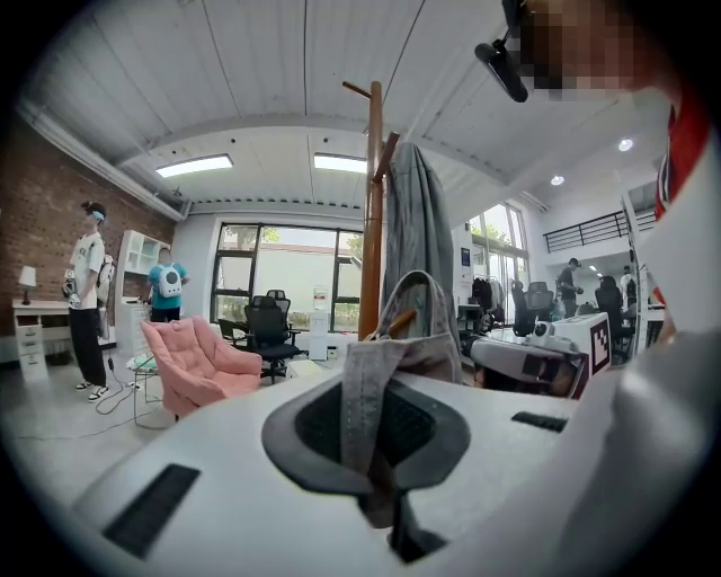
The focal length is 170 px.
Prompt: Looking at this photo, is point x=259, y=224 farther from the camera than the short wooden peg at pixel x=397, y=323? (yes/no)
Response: Yes.

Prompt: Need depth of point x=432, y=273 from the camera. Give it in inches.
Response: 11 in.

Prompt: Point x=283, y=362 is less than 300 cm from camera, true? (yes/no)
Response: Yes.

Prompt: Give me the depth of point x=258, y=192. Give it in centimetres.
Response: 265 cm.

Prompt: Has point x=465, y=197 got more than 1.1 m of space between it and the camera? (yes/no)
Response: Yes.

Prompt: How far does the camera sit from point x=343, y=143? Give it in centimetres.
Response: 170 cm.

